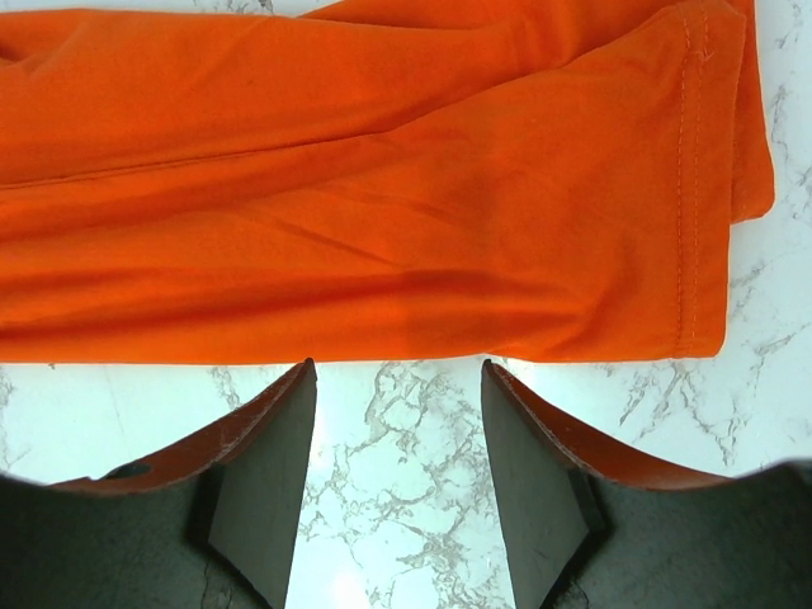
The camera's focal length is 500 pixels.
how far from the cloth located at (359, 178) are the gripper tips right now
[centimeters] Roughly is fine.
9cm.
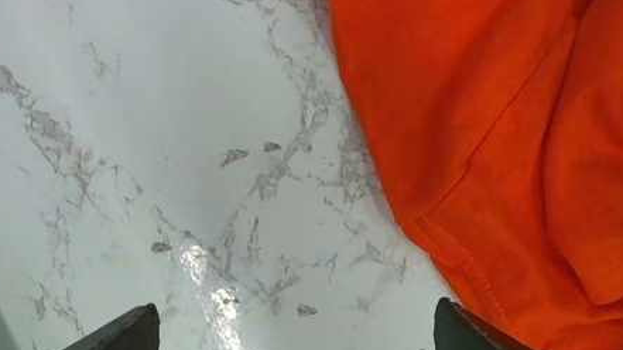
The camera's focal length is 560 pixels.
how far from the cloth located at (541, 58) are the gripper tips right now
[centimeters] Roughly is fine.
22cm.
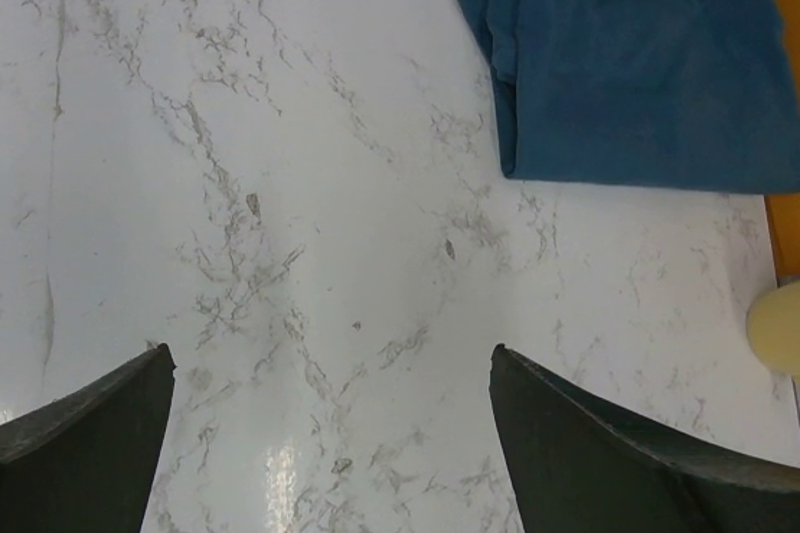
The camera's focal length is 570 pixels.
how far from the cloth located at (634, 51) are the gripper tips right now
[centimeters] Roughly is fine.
39cm.
